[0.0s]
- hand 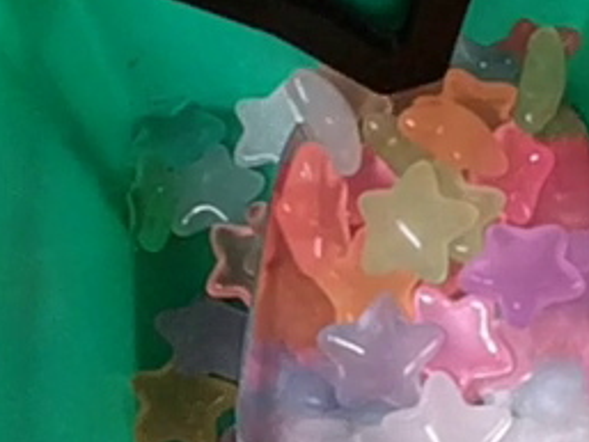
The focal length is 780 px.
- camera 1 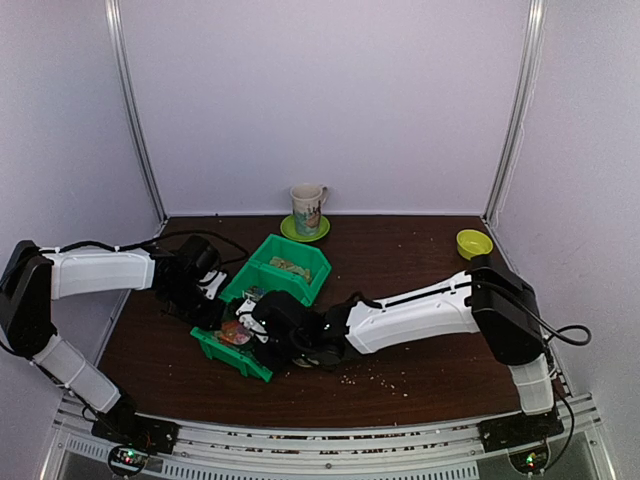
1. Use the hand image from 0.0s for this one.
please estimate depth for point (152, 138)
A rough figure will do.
17 cm.
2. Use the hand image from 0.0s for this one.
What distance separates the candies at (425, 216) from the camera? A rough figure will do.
13 cm.
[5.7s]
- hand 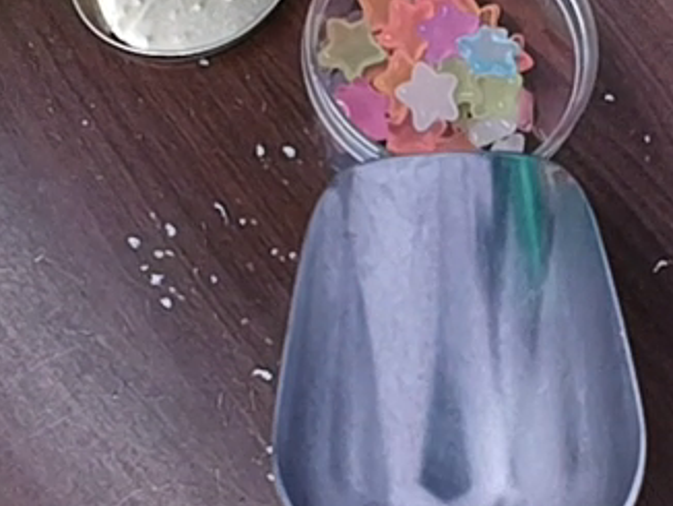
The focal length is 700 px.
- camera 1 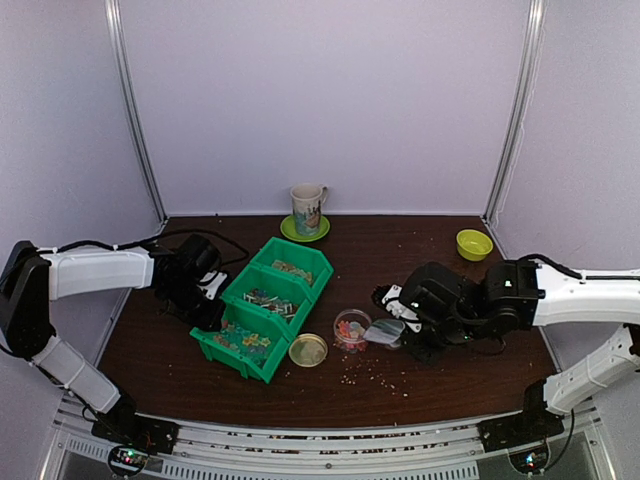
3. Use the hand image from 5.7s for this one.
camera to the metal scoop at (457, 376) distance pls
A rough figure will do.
11 cm.
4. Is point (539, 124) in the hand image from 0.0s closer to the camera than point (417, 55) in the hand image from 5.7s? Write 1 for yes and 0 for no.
1
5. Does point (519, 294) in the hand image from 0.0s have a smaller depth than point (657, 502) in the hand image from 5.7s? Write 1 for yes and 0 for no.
1
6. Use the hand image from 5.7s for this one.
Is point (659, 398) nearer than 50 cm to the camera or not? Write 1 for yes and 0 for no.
1
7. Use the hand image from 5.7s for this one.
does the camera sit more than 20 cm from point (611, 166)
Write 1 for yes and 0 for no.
1
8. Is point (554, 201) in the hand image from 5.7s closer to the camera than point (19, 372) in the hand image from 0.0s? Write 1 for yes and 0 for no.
0
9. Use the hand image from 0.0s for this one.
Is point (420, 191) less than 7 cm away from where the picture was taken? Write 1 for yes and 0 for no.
0
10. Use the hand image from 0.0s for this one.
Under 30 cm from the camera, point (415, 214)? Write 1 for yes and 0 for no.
1
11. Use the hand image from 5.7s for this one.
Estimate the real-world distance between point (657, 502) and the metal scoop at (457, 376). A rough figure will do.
17 cm.
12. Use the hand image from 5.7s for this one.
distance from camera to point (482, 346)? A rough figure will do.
11 cm.
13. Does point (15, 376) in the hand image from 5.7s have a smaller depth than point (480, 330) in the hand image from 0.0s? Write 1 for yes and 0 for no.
0
